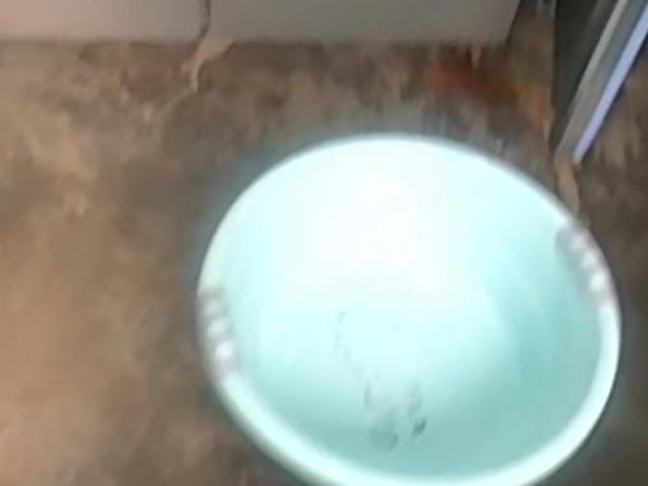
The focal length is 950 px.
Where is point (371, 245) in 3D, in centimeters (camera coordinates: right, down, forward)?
(8.0, 0.4, 161.3)

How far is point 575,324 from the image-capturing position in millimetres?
1550

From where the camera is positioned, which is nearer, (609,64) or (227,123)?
(609,64)

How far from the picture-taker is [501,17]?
1863mm

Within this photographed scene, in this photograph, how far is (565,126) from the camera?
1.669 metres

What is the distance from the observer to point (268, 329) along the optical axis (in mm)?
1619

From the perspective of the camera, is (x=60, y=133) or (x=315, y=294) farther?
(x=60, y=133)

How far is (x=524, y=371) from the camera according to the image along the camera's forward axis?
155.4 centimetres

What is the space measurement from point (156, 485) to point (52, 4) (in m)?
0.964

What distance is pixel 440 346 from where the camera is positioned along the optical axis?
62.73 inches

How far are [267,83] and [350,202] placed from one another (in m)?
0.482

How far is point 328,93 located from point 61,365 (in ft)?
2.558

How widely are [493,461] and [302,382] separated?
0.335 metres

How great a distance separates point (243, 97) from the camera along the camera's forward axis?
76.78 inches

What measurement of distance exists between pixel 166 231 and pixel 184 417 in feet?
1.286

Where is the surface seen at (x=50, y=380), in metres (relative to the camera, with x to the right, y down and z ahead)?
(-0.451, 0.227, 1.548)

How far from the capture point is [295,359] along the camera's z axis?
1620 millimetres

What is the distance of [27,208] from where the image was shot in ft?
5.687

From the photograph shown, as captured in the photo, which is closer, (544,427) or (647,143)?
(544,427)

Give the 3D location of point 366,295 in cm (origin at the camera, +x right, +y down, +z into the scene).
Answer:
(7.2, 8.9, 162.1)

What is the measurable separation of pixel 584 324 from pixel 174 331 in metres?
0.675
